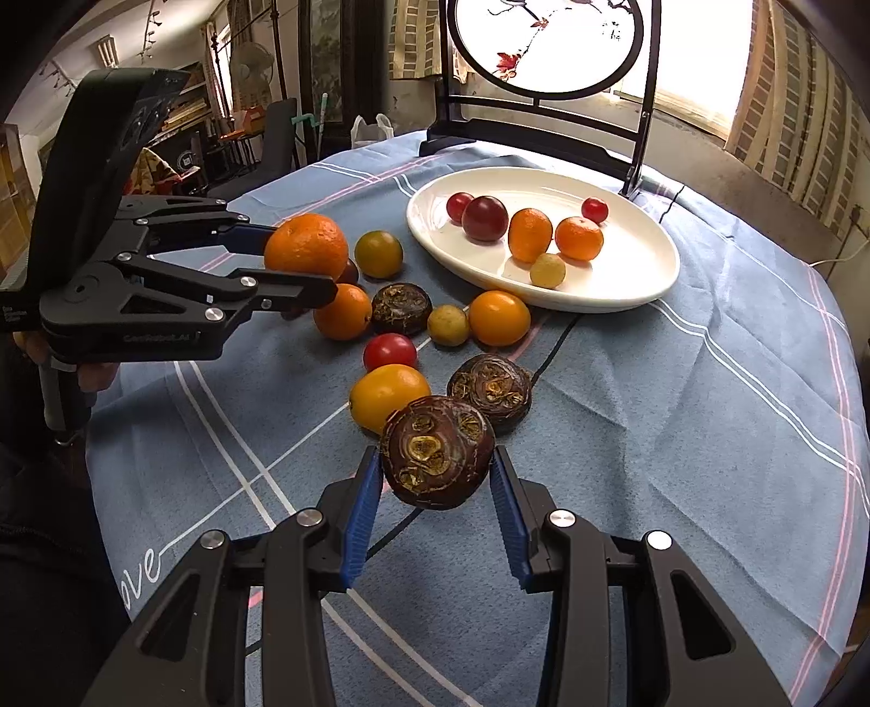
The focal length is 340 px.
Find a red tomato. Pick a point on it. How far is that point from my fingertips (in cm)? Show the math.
Where the fingertips would meet: pixel (440, 462), depth ≈ 12.9 cm
Red tomato: pixel (385, 349), depth ≈ 18.4 cm
Ahead = object depth - fingertip depth = 18.4 - 12.9 = 5.5 cm
Right of the fingertips ≈ -3.0 cm
Down from the fingertips ≈ -4.8 cm
Straight-line distance = √(ahead² + right² + down²) = √(5.5² + (-3.0)² + (-4.8)²) = 7.9 cm
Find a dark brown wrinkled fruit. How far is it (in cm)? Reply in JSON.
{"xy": [439, 442], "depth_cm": 11.1}
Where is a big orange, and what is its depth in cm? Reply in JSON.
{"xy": [309, 241], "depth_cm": 14.5}
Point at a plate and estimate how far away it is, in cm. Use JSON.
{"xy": [635, 266], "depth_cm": 25.8}
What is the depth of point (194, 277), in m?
0.10
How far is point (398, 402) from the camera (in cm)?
15.5
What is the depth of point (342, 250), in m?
0.16
